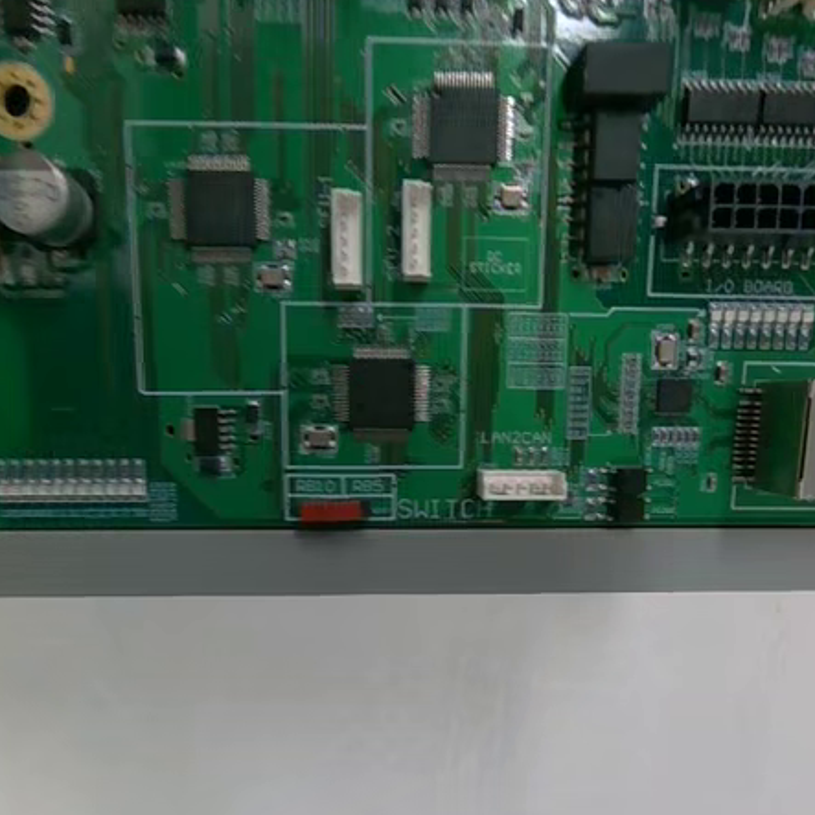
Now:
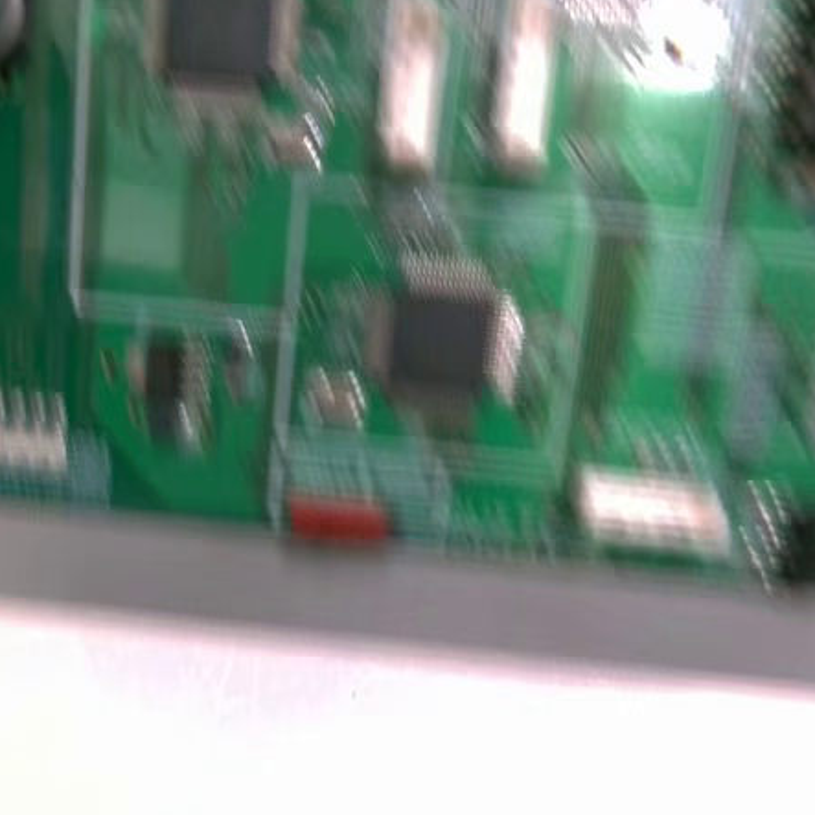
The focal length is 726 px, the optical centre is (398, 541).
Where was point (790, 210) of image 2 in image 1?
[585, 294]
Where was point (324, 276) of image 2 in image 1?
[304, 362]
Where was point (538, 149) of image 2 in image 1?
[430, 273]
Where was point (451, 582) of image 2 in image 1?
[407, 545]
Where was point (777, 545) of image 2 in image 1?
[604, 497]
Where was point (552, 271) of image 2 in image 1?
[447, 345]
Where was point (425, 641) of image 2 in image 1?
[395, 584]
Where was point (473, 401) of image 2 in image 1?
[407, 431]
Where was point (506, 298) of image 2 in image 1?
[421, 366]
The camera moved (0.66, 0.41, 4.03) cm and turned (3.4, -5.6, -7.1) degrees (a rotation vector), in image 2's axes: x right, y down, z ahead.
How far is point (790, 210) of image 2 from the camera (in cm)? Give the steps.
Match in image 1: (585, 294)
Lens distortion: small
Corrected for the turn = (585, 294) rotated by (-3.4, 5.6, 7.1) degrees = (686, 364)
Parallax in y = 364 - 210 = 154 px
Pixels from centre = 364 - 541 = -177 px
Depth = (focal length * move down - pixels from centre * move ahead) / parallax = (726 * 0.41 - (-177) * 4.03) / 154 = (297.66 - (-713.31)) / 154 = 1010.97 / 154 = 6.6 cm
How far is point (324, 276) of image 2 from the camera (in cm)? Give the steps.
Match in image 1: (304, 362)
Lens distortion: small
Corrected for the turn = (304, 362) rotated by (-3.4, 5.6, 7.1) degrees = (396, 402)
Parallax in y = 402 - 276 = 126 px
Pixels from centre = 402 - 541 = -139 px
Depth = (focal length * move down - pixels from centre * move ahead) / parallax = (726 * 0.41 - (-139) * 4.03) / 126 = (297.66 - (-560.17)) / 126 = 857.83 / 126 = 6.8 cm
